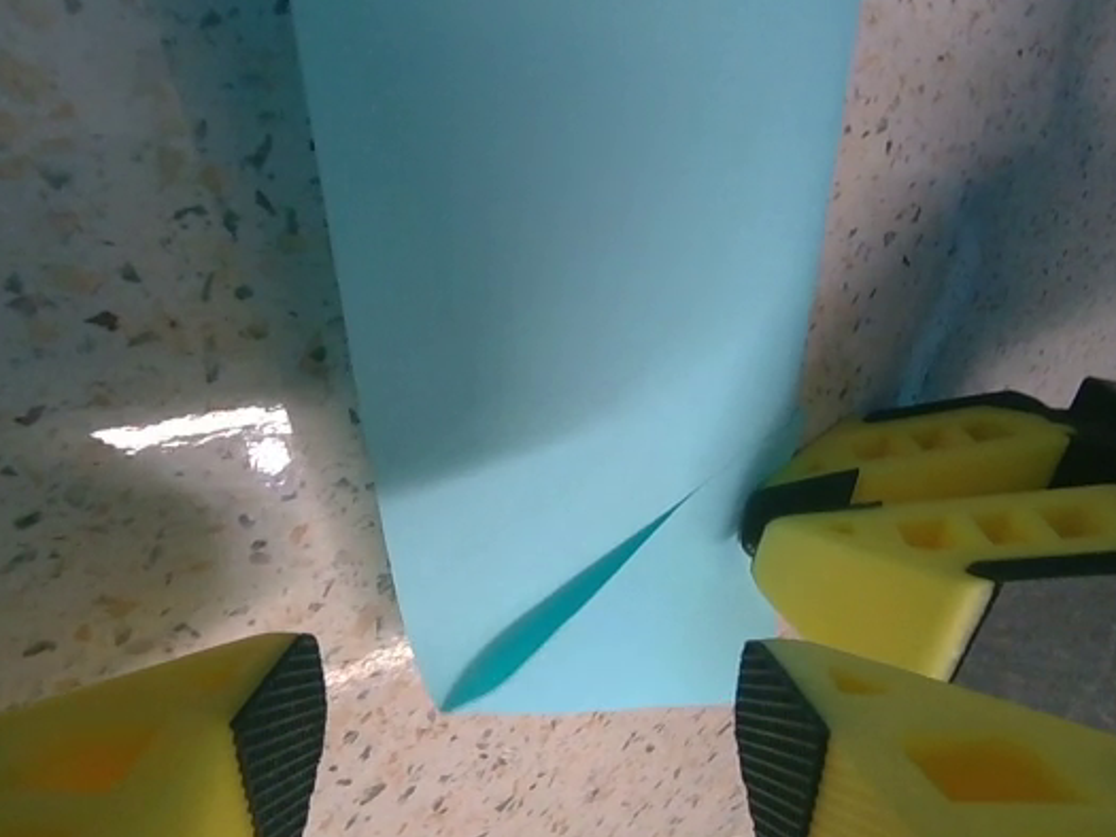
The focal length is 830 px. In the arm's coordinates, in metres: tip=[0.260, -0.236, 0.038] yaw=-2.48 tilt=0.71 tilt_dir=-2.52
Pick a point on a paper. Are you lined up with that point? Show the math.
Paper: pixel (585, 285)
Going straight down, the gripper lands at: (395, 546)
Error right in the image ≈ 0.031 m
Error up in the image ≈ 0.030 m
Image right, in the arm's axes = (cos(yaw), sin(yaw)) = (cos(-2.48), sin(-2.48)) = (-0.789, -0.614)
Image up, in the arm's axes = (-sin(yaw), cos(yaw)) = (0.614, -0.789)
Move = error right · image right + error up · image up = 0.031 · (-0.789, -0.614) + 0.030 · (0.614, -0.789) = (-0.006, -0.043) m
Goal = tip + move = (0.260, -0.236) + (-0.006, -0.043) = (0.254, -0.279) m
Length of the move = √((-0.006)² + (-0.043)²) = 0.043 m
Lined up (within 0.02 m)? 0.043 ≥ 0.02, so no
